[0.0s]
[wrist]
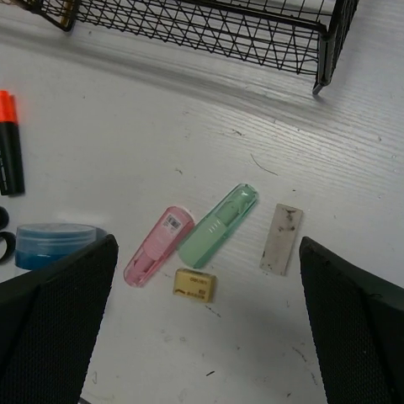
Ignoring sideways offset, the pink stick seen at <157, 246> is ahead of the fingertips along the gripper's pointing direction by 2.9 in.
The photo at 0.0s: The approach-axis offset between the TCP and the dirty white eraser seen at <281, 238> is 2.7 in.
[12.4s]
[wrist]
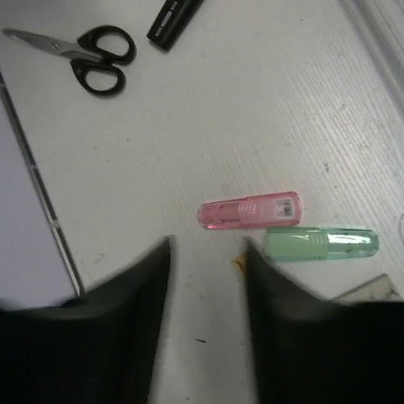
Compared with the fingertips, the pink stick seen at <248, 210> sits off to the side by 1.1 in right.
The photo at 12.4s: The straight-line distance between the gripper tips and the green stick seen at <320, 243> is 5.1 in.
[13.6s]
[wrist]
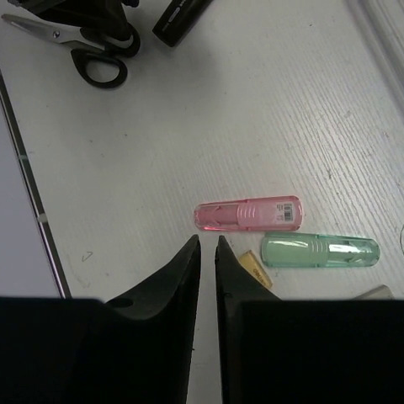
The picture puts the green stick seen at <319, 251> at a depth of 9.5 in.
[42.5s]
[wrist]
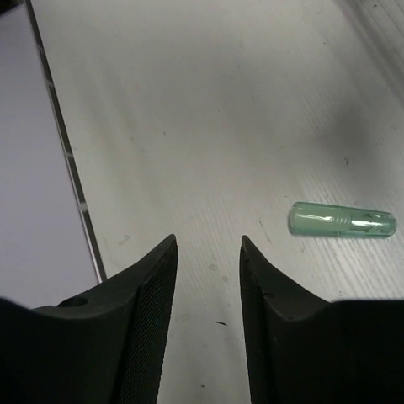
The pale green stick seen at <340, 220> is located 6.3 in from the end effector's fingertips.
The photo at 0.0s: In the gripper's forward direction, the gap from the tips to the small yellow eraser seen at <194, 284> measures 1.7 in.
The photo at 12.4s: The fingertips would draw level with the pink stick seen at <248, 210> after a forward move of 3.2 in.
